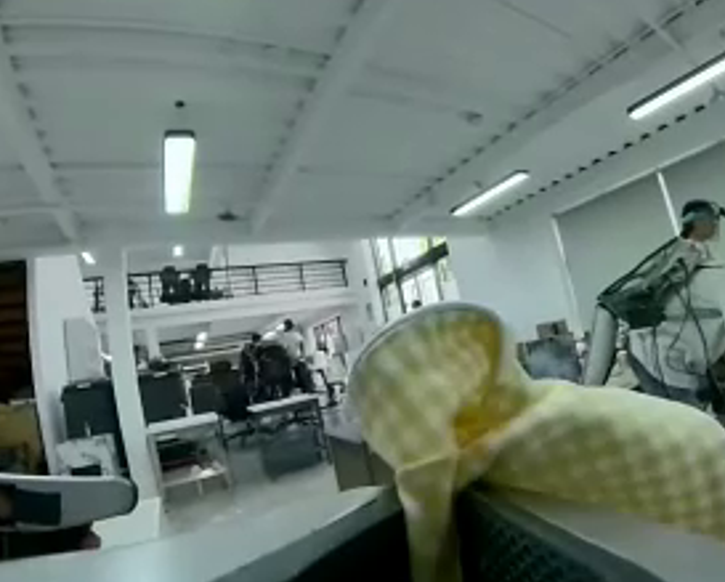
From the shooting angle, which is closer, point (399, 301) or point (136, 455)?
point (136, 455)

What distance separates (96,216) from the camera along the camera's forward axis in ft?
12.672

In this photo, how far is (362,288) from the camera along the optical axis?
5.405 metres

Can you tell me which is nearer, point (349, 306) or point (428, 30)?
point (428, 30)

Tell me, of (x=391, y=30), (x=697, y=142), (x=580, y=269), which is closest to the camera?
(x=391, y=30)

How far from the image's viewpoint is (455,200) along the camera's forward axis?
175.51 inches

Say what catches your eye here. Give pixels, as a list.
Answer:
- clothing [513, 431]

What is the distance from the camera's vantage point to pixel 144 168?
10.651 ft

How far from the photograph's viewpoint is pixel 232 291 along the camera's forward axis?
204.04 inches

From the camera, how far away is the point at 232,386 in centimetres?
478.8

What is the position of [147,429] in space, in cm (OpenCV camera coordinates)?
(-225.1, 139.4, 393.7)

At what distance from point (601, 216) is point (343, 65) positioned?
3602 mm

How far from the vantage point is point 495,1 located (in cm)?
195.0

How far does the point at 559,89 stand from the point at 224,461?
16.035 ft

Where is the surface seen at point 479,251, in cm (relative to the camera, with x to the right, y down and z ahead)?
(160.7, -56.2, 538.8)

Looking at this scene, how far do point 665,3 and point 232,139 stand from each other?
3.291 metres

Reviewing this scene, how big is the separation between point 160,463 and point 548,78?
5182 millimetres

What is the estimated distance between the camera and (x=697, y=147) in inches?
124.02
